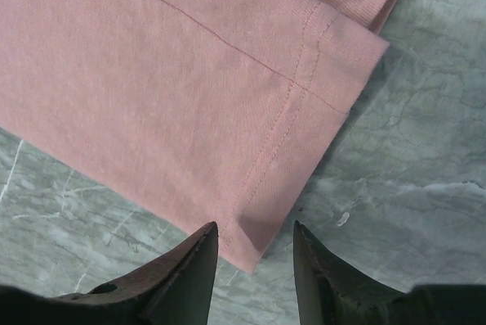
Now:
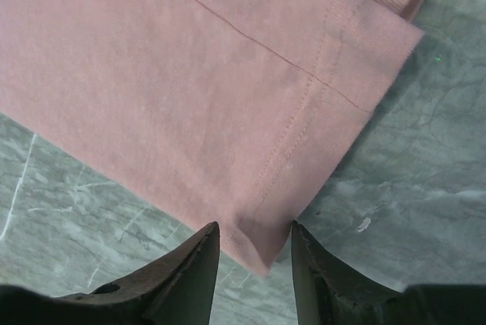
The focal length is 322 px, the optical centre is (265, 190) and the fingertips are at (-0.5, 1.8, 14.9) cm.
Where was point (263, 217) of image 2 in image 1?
[251, 214]
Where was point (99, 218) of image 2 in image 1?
[87, 222]
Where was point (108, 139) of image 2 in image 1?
[98, 144]
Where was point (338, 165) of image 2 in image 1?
[319, 163]
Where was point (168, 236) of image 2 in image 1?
[157, 238]
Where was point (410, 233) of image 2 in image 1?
[385, 225]
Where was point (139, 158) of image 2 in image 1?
[128, 162]
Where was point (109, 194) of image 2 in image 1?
[98, 198]
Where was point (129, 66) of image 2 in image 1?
[119, 74]
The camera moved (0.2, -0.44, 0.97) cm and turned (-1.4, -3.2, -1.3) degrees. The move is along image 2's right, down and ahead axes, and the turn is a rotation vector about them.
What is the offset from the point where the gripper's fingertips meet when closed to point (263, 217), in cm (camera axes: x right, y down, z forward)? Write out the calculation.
Match in image 1: (251, 214)
Lens distortion: small
With the camera's turn undone = (251, 214) rotated by (1.4, 3.2, 1.3) degrees = (269, 206)
Shift in y = 206 - 217 = -11 px
Pixels from centre = 206 - 190 = 16 px
Depth = (focal length * move down - pixels from centre * move ahead) / shift = (322 * (-0.44) - 16 * 0.97) / (-11) = (-141.68 - 15.52) / (-11) = -157.2 / (-11) = 14.3 cm
Right of the camera = (x - centre x) * depth / focal length = (263 - 265) * 14.3 / 322 = -0.1 cm
Down from the camera = (y - centre y) * depth / focal length = (217 - 190) * 14.3 / 322 = 1.2 cm
Offset = (right, down, depth) - fingertips = (-0.1, 1.2, 14.3) - (-0.5, 1.8, 14.9) = (0.4, -0.6, -0.6) cm
Is that point where the fingertips would close? yes
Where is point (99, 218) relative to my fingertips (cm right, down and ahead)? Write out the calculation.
Match in image 1: (87, 222)
Lens distortion: small
With the camera's turn undone = (87, 222) rotated by (1.4, 3.2, 1.3) degrees = (110, 210)
Shift in x = 110 - 99 = 11 px
Pixels from centre = 110 - 265 = -155 px
Depth = (focal length * move right - pixels from centre * move ahead) / shift = (322 * 0.2 - (-155) * 0.97) / 11 = (64.4 - (-150.35)) / 11 = 214.75 / 11 = 19.5 cm
Right of the camera = (x - centre x) * depth / focal length = (99 - 265) * 19.5 / 322 = -10.1 cm
Down from the camera = (y - centre y) * depth / focal length = (218 - 190) * 19.5 / 322 = 1.7 cm
Offset = (right, down, depth) - fingertips = (-10.1, 1.7, 19.5) - (-0.5, 1.8, 14.9) = (-9.6, -0.1, 4.6) cm
Is that point where the fingertips would close? no
